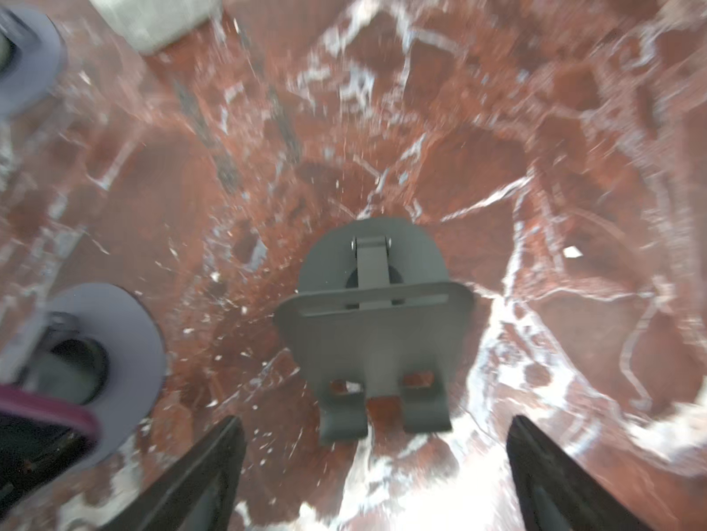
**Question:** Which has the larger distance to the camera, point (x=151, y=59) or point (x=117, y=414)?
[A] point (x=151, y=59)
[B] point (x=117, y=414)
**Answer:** A

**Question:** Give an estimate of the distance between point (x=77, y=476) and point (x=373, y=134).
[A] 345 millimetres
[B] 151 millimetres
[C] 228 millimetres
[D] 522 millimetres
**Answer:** C

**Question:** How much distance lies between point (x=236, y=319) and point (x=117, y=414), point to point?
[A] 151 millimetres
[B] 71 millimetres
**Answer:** B

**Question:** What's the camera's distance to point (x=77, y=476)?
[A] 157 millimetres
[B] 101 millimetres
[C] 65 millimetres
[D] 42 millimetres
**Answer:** A

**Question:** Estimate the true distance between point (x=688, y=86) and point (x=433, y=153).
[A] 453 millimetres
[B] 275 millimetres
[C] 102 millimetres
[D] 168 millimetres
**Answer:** D

